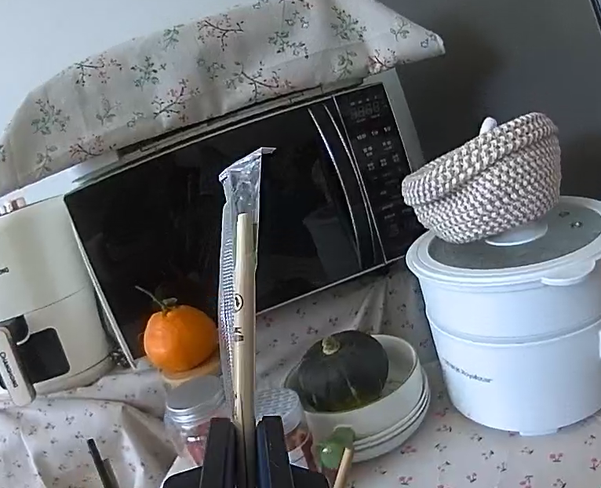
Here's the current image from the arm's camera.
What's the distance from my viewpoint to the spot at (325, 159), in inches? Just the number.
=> 24.4
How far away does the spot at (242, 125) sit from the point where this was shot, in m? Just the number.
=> 0.592
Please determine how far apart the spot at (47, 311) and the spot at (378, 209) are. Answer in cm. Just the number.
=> 49.0
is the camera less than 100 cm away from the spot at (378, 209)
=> yes
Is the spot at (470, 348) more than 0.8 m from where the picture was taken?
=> no
